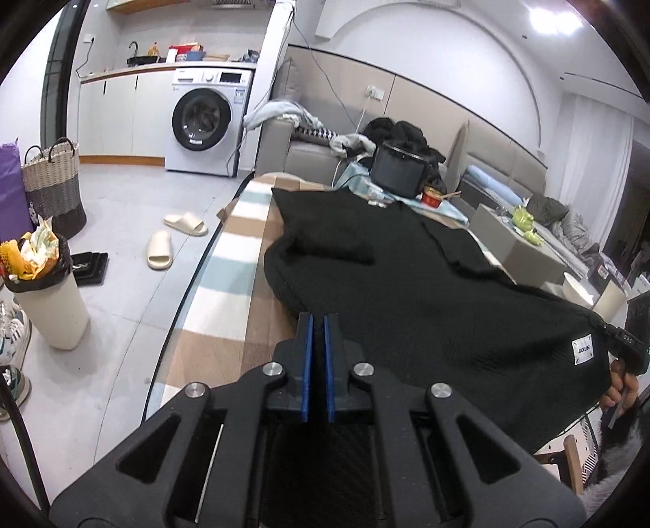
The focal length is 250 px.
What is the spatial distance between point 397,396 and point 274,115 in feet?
6.06

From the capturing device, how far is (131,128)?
1.75m

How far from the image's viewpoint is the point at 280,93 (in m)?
1.78

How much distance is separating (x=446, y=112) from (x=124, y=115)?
140.96 inches

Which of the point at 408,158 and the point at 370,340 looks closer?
the point at 370,340

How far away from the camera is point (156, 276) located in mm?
948

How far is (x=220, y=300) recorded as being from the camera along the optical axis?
27.9 centimetres

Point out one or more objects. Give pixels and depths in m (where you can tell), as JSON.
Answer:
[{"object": "black knit garment", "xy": [406, 293]}, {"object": "checked worktop", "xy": [228, 293], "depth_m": 0.292}]

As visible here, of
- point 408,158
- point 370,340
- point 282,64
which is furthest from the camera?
point 282,64

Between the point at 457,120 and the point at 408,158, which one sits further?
the point at 457,120

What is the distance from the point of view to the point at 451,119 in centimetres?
241.1

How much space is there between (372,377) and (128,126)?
286.4cm

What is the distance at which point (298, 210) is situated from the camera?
1.572ft

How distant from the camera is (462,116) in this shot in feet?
7.77

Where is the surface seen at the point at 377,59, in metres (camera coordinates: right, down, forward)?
(0.652, -2.105, 2.023)

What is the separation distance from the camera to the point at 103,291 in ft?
2.53

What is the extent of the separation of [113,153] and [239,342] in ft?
9.50

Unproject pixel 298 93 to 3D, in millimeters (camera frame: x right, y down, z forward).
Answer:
(-161, -1460, 1906)
